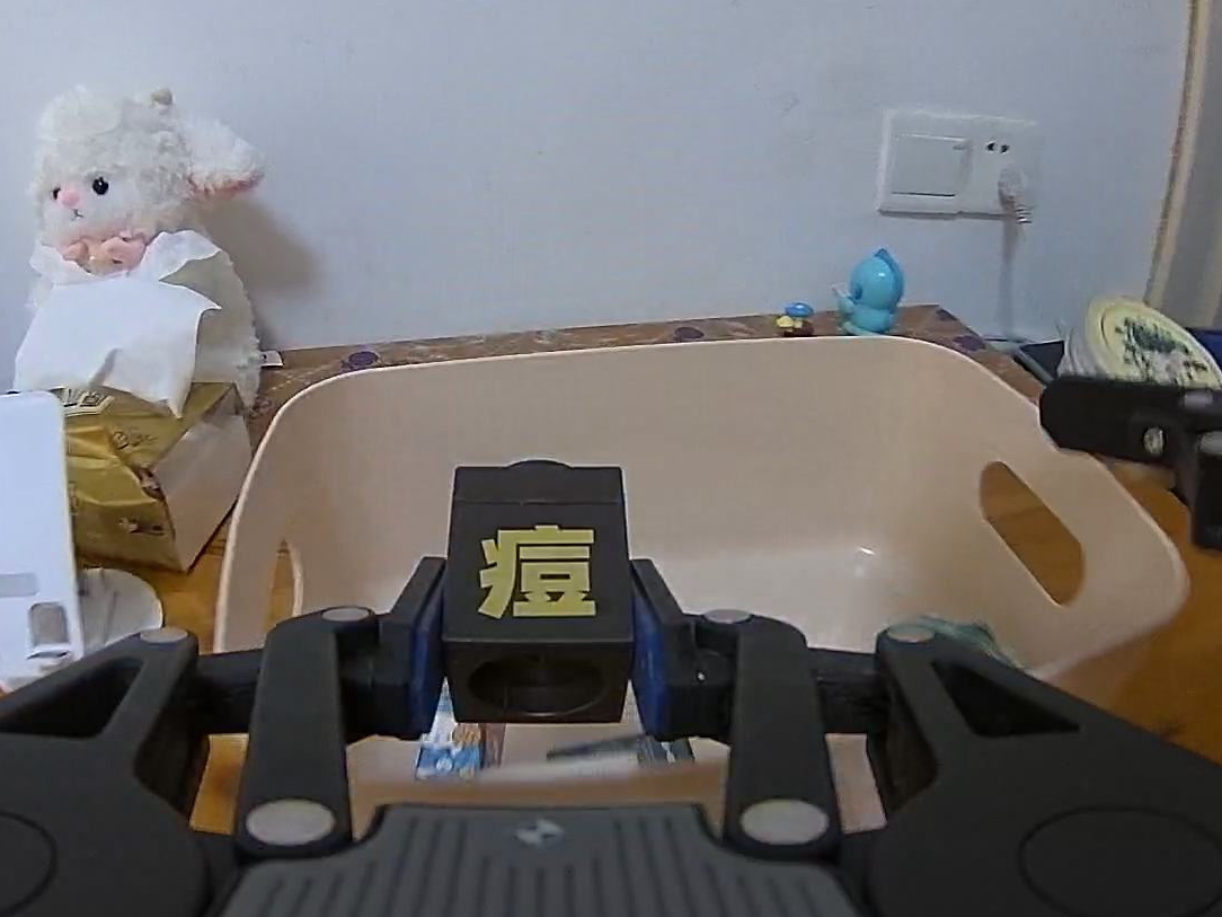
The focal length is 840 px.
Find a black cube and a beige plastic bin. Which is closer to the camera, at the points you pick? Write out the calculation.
Black cube: pixel (540, 564), depth ≈ 13.3 cm
Beige plastic bin: pixel (804, 483), depth ≈ 38.8 cm
Depths: 13.3 < 38.8
Closer: black cube
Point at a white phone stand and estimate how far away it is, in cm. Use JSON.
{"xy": [20, 615], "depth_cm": 28.8}
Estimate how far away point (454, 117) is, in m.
0.575
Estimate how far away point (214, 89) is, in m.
0.534
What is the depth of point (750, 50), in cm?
58.6
